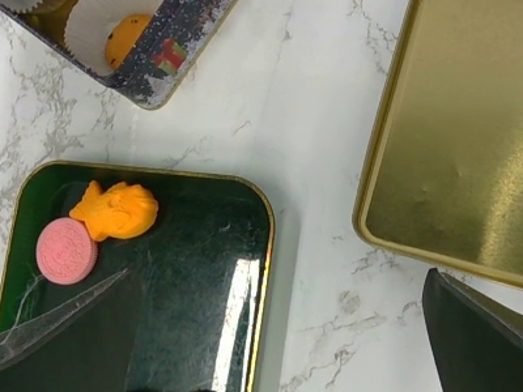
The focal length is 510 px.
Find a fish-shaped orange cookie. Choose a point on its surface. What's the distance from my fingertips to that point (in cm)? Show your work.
Where the fingertips would meet: pixel (279, 286), depth ≈ 14.9 cm
Fish-shaped orange cookie: pixel (123, 211), depth ≈ 31.8 cm
Ahead = object depth − fingertip depth = 31.8 − 14.9 = 16.9 cm
Right of the fingertips ≈ -9.9 cm
Down from the fingertips ≈ -2.3 cm
Distance = √(ahead² + right² + down²) = √(16.9² + (-9.9)² + (-2.3)²) = 19.7 cm
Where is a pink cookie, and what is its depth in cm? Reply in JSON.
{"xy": [66, 252], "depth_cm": 33.8}
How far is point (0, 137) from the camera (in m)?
0.381
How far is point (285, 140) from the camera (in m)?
0.319
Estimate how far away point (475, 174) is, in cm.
28.2
